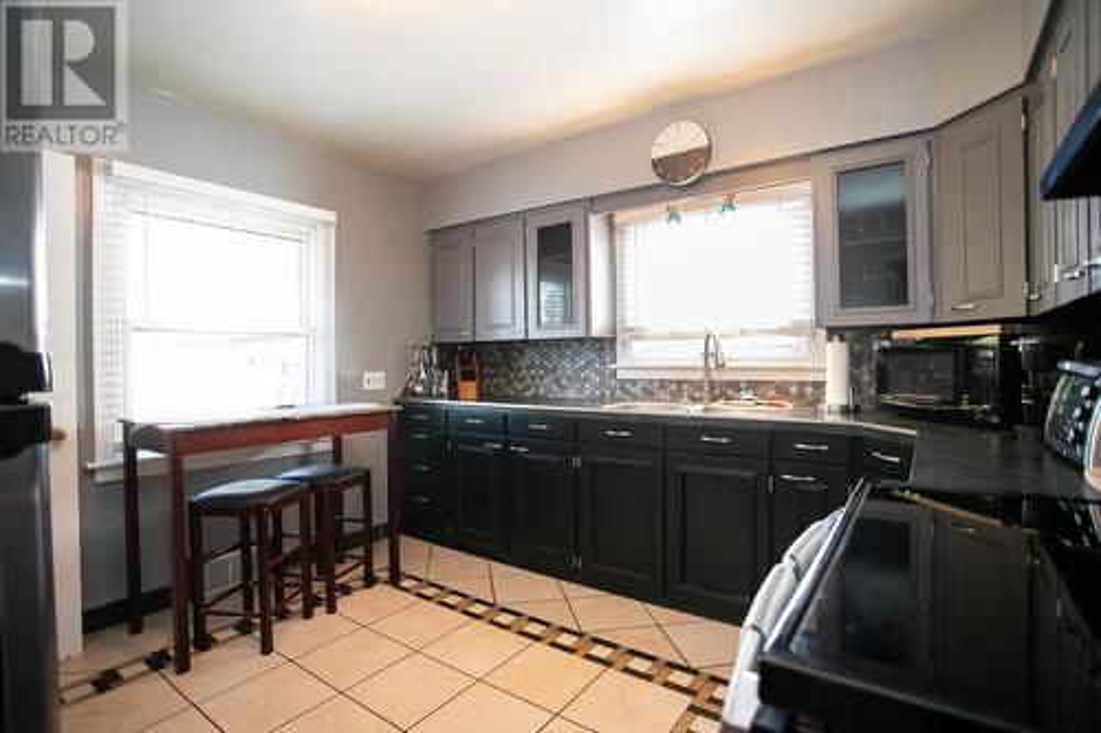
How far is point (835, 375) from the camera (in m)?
2.537
